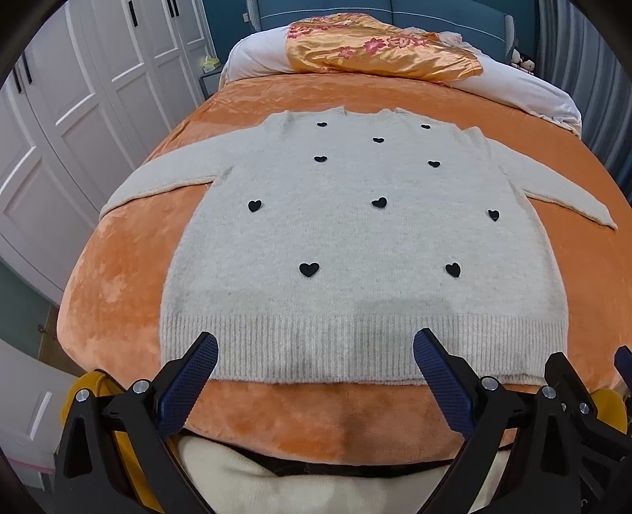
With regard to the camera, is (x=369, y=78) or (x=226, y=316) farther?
(x=369, y=78)

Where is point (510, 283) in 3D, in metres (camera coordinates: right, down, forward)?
(0.219, 0.018, 0.214)

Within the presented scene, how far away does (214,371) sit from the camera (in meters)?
0.205

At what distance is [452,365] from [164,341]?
257 millimetres

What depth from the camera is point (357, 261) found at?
25.3 centimetres

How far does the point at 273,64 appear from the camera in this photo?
73.0cm

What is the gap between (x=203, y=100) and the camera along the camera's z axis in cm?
138.8

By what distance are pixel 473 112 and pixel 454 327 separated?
66.7cm

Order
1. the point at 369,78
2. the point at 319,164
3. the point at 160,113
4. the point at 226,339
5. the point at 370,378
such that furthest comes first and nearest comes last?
the point at 160,113
the point at 369,78
the point at 319,164
the point at 226,339
the point at 370,378

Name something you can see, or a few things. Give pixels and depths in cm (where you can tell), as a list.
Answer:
- orange blanket (119, 277): 27.8 cm
- pale grey sweater (356, 245): 26.4 cm
- shiny orange flowered cloth (375, 50)
- white wardrobe doors (79, 99)

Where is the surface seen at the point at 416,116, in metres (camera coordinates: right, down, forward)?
(0.217, -0.331, 0.433)

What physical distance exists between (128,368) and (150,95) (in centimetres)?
147.4

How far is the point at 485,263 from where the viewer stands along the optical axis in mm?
233

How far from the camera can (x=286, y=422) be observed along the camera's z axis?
18.1 cm

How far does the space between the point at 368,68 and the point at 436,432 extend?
1.035 metres

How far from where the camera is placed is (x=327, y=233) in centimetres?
27.7

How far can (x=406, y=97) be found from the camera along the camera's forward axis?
539 mm

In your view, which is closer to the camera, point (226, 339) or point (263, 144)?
point (226, 339)
